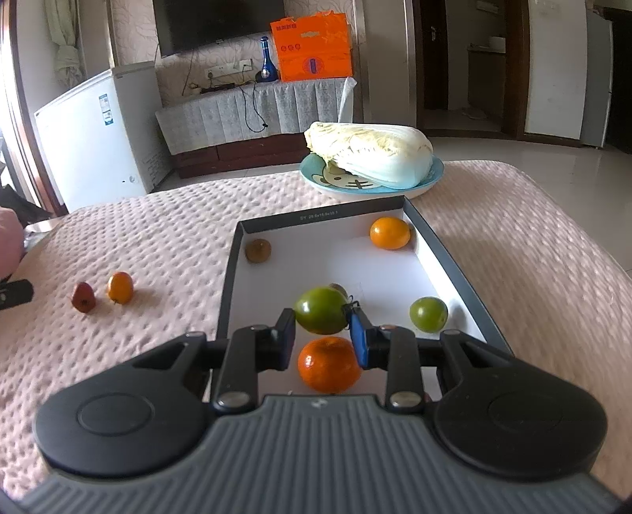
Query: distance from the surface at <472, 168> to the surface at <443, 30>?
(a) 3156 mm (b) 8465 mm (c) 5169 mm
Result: (a) 3156 mm
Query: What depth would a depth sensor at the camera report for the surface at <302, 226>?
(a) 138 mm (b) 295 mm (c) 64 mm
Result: (b) 295 mm
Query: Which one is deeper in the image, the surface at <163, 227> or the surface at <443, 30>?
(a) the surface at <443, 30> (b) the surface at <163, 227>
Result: (a) the surface at <443, 30>
